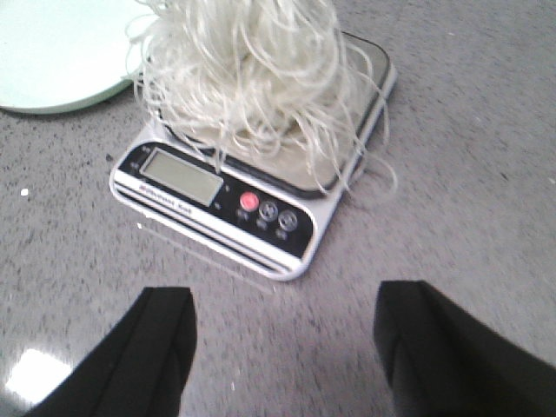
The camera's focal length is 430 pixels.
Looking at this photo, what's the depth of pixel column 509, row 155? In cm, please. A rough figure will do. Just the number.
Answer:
34
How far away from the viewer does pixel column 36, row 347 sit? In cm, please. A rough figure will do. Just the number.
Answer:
26
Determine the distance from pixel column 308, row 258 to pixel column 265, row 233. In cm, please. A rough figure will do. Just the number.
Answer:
3
